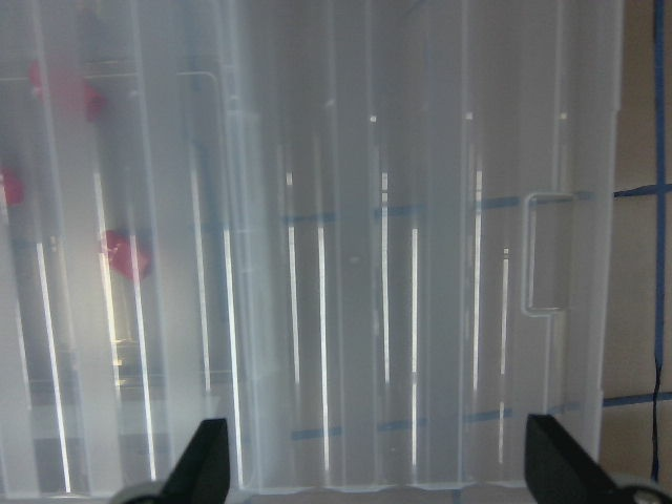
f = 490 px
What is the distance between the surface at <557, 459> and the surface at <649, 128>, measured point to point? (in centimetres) 51.2 centimetres
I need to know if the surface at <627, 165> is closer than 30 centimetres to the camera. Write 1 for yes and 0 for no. 0
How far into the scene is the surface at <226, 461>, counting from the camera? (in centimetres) 14.2 centimetres
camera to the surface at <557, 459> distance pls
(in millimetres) 124 millimetres
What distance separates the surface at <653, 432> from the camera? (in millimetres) 569 millimetres
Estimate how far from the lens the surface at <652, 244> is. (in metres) 0.535 metres
